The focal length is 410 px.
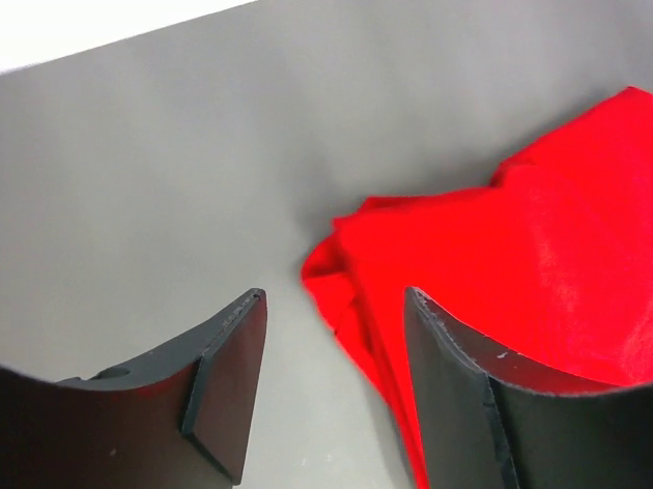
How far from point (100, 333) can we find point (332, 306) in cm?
12.3

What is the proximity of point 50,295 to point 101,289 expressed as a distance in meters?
0.025

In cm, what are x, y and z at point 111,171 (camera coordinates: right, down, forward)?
(-11.2, -3.8, 21.0)

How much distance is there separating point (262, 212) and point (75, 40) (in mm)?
128

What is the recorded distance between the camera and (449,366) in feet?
0.288

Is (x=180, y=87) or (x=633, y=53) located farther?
(x=633, y=53)

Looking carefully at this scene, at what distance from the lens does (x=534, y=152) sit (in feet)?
0.741

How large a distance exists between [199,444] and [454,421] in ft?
0.170

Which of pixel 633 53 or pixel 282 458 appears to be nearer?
pixel 282 458

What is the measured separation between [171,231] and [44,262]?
0.065 meters

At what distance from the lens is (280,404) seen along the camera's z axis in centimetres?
22.7

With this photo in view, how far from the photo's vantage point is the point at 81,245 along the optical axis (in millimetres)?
209

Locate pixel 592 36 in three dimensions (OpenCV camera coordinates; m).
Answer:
(0.167, -0.131, 0.251)

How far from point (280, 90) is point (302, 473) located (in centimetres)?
21.6

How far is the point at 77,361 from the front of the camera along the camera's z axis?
0.689 feet

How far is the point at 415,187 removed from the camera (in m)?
0.236

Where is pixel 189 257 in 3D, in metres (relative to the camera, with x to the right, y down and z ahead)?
(-0.074, 0.007, 0.217)

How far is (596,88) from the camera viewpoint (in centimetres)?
25.2

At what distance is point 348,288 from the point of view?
0.217 meters

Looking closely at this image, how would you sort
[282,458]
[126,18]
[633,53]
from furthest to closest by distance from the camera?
[633,53]
[282,458]
[126,18]

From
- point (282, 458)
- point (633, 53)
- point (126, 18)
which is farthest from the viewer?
point (633, 53)

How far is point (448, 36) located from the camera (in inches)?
9.31
